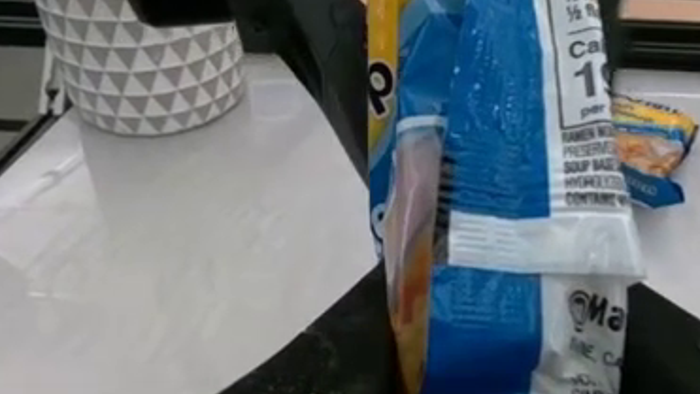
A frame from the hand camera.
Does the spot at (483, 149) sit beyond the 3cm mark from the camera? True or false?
True

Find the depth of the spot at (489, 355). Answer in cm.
About 6.9cm from the camera.

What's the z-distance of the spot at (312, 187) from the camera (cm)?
That's 39.2cm.

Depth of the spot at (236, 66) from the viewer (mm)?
Close to 457mm.

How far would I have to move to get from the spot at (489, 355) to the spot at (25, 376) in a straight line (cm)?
Roughly 28.2cm.

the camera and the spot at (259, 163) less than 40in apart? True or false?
True

